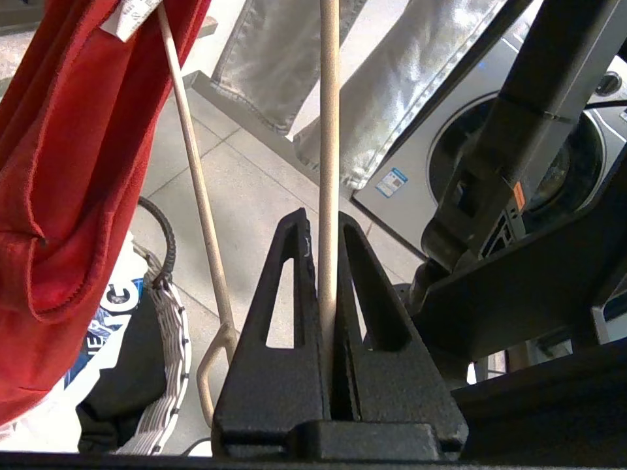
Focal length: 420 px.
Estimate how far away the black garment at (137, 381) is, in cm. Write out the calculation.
Physical span: about 6.7 cm
Opposite edges: (113, 368), (161, 395)
Span in pixels = sqrt((161 - 113)^2 + (395 - 368)^2) = 55 px
Distance = focal length * physical span / span in pixels = 420 * 6.7 / 55 = 51.2 cm
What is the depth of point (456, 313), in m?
0.210
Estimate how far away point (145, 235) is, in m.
1.028
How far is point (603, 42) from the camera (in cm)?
35.7
